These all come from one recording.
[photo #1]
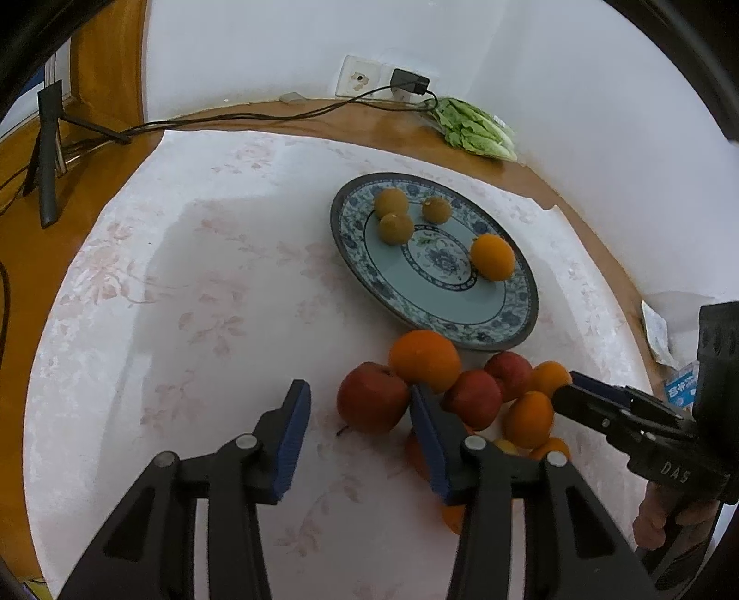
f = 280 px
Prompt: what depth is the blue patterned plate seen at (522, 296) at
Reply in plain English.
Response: I'd estimate 201 millimeters.

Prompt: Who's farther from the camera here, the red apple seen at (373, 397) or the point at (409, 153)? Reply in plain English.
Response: The point at (409, 153).

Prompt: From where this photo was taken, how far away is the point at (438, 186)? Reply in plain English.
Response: It's roughly 244 millimeters from the lens.

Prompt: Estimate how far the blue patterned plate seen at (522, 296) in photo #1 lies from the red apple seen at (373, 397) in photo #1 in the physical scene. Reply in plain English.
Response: approx 164 millimeters

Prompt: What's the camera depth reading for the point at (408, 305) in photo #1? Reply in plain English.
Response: Somewhere near 167 millimeters.

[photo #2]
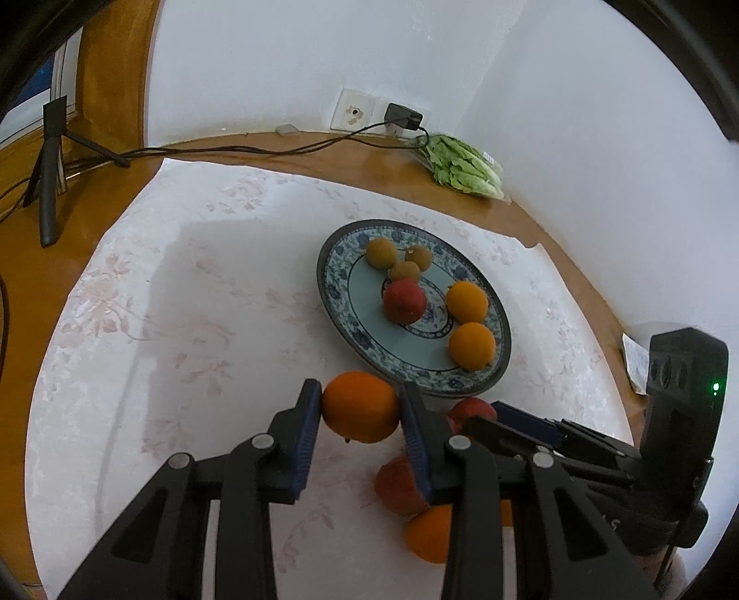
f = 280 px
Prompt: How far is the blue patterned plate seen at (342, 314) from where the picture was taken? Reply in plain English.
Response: I'd estimate 185 millimeters.

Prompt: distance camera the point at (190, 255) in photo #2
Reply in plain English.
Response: It's 182 millimeters away.

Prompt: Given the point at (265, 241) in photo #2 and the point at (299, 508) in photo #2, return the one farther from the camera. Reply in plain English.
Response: The more distant is the point at (265, 241) in photo #2.

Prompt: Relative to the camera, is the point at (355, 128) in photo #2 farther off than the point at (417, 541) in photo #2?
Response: yes

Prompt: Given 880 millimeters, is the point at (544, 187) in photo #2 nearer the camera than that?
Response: yes

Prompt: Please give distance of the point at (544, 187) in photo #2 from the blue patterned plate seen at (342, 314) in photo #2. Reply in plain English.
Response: Looks like 675 millimeters.

